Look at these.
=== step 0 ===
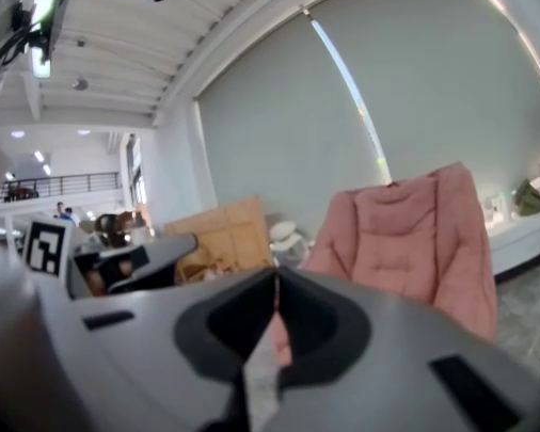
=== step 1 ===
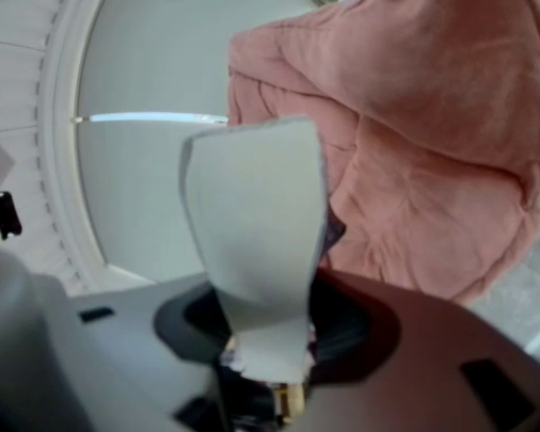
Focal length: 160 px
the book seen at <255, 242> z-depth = 7.6 cm
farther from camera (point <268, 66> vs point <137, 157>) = point <137, 157>
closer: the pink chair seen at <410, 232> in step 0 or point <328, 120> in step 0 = the pink chair seen at <410, 232> in step 0
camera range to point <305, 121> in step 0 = 107.0 cm
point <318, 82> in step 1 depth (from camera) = 20.1 cm
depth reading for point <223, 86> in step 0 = 143.7 cm
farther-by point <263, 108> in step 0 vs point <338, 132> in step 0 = 27.5 cm
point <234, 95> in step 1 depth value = 47.3 cm
